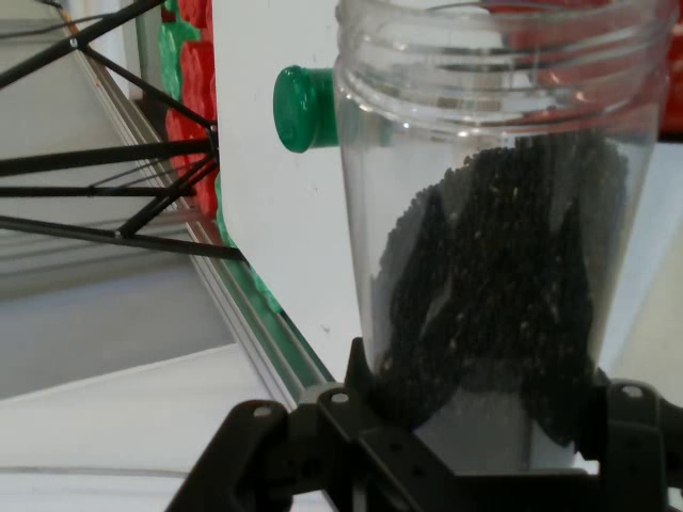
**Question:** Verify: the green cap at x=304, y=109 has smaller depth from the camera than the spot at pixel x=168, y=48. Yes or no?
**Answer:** Yes

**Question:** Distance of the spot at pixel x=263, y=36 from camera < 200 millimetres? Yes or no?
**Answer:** No

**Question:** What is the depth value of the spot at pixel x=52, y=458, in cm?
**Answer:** 74.6 centimetres

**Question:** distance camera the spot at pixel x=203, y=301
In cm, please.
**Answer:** 102.9 centimetres

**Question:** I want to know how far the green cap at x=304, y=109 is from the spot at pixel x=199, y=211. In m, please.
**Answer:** 0.883 metres

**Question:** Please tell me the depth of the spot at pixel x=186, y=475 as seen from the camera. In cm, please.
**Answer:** 73.7 centimetres

